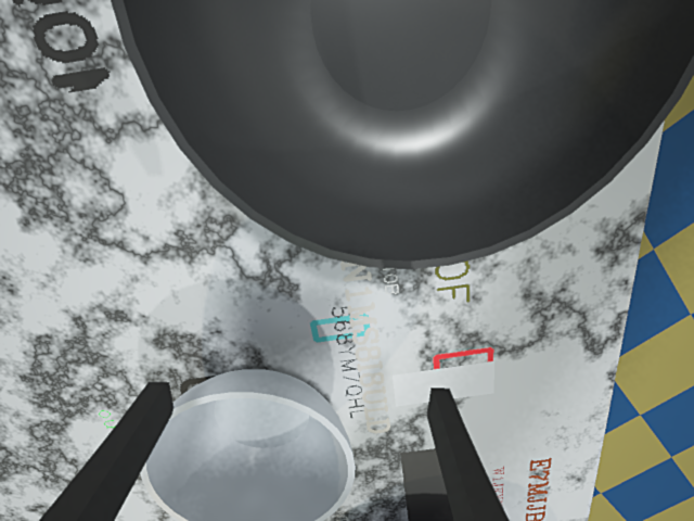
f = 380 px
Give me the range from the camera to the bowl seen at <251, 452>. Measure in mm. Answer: approximately 206 millimetres
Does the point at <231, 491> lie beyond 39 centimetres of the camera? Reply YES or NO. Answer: NO
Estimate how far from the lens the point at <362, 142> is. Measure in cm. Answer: approximately 14.3 centimetres
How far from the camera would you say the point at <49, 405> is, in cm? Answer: approximately 19.5 centimetres
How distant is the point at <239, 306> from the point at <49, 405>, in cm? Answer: approximately 11.9 centimetres
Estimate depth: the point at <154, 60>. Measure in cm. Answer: approximately 10.0 centimetres
